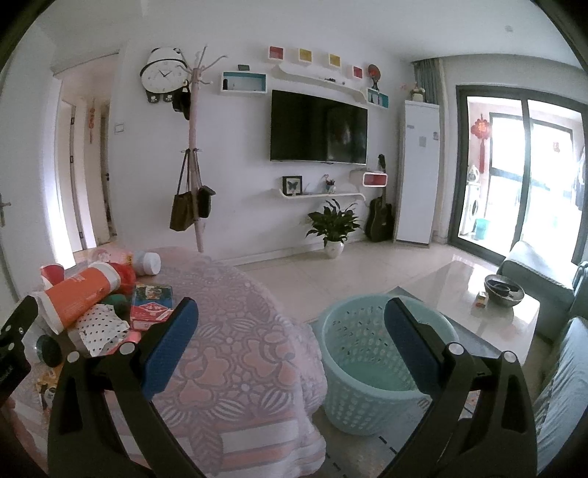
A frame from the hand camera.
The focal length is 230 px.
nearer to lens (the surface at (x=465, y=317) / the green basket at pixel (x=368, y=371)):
the green basket at pixel (x=368, y=371)
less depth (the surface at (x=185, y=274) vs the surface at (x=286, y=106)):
the surface at (x=185, y=274)
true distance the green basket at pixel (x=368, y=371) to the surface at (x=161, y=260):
51.1 cm
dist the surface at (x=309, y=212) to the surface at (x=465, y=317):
166.3 cm
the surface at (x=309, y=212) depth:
214.1 cm
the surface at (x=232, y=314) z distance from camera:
27.1 cm
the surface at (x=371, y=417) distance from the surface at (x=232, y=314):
28.5 cm
